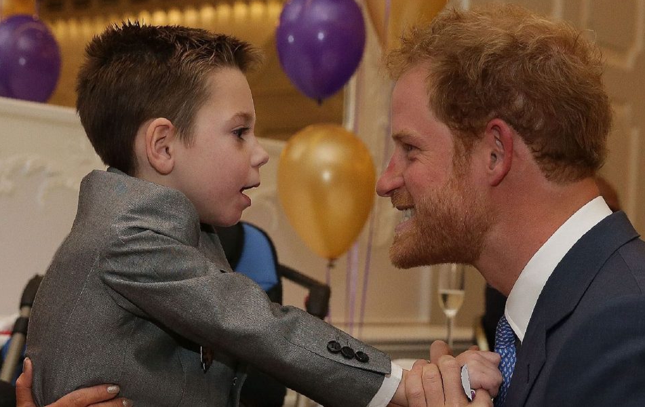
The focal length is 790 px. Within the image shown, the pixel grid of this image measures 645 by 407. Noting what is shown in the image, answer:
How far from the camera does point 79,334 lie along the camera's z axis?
1214 mm

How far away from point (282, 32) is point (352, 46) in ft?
0.83

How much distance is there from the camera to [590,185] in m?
1.20

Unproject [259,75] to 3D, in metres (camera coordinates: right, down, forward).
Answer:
(-0.29, -0.59, 3.66)

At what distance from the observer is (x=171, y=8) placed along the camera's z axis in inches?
156

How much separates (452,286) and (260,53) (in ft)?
4.80

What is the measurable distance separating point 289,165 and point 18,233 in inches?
36.6

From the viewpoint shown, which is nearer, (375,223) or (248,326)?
(248,326)

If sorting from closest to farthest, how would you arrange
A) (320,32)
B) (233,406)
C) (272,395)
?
(233,406)
(272,395)
(320,32)

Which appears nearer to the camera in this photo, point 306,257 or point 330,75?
point 330,75

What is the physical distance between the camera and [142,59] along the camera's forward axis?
4.48 feet

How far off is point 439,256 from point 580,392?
411 mm

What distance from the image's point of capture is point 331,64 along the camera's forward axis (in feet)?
8.82

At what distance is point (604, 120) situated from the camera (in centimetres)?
123

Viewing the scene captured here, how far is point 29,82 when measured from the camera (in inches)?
108

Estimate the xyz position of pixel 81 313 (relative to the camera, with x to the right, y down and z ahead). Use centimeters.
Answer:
(-37, 17, 122)

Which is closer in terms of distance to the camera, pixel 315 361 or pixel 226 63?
pixel 315 361

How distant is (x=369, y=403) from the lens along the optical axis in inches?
47.6

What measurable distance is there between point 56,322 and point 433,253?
609 millimetres

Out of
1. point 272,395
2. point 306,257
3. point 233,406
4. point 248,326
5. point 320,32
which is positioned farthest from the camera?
point 306,257

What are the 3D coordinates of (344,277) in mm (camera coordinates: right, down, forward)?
(105, 349, 3715)

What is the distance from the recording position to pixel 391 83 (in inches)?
149

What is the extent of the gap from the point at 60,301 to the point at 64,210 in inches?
61.9
